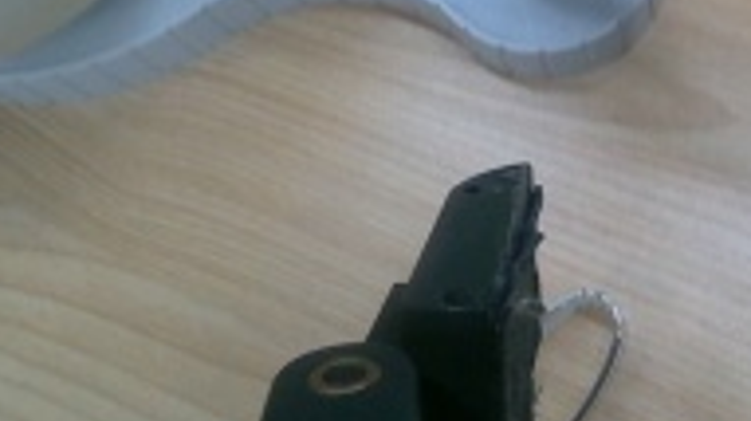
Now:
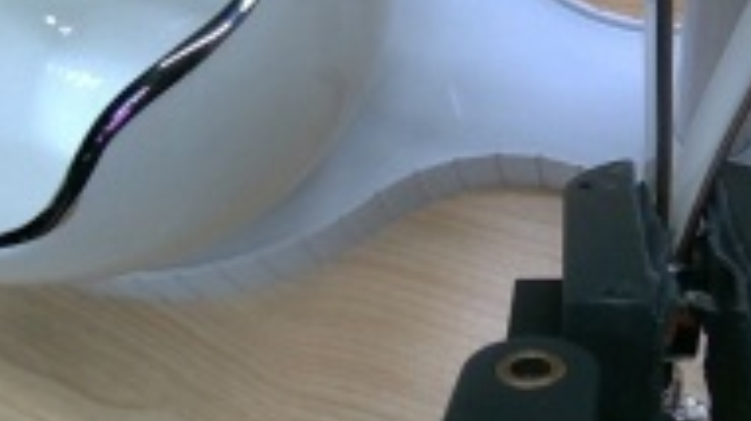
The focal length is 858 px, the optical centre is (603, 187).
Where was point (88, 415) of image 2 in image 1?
out of view
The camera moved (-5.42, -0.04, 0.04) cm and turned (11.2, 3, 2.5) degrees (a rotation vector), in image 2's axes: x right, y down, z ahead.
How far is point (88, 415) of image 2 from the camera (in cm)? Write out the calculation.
Same point in image 1: out of view, so can't triangulate
Depth by eye ~ 20.0 cm
